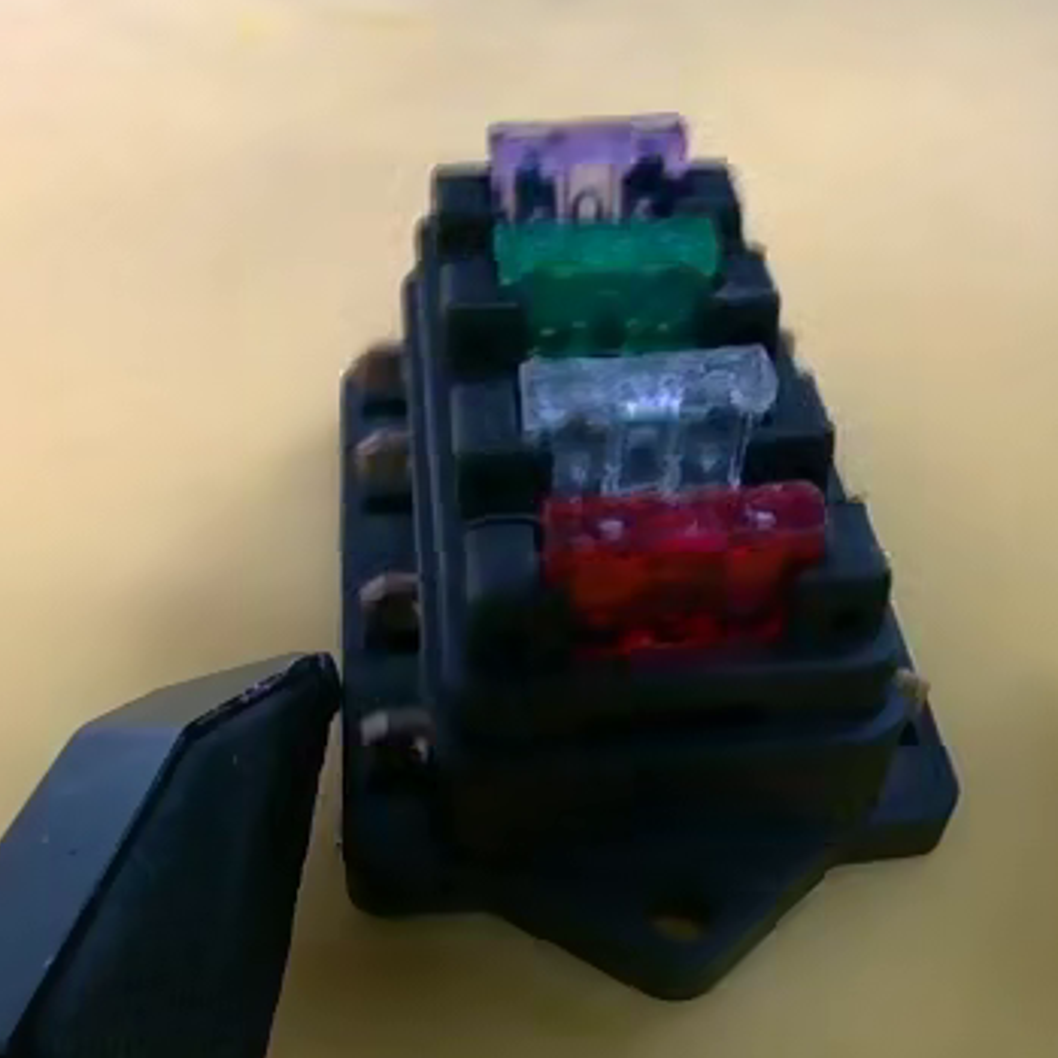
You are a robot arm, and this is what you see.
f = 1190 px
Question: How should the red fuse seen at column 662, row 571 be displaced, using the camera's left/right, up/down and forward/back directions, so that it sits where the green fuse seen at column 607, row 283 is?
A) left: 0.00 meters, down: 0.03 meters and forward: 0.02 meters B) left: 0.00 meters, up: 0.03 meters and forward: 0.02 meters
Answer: B

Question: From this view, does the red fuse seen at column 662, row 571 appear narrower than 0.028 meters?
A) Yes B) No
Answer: A

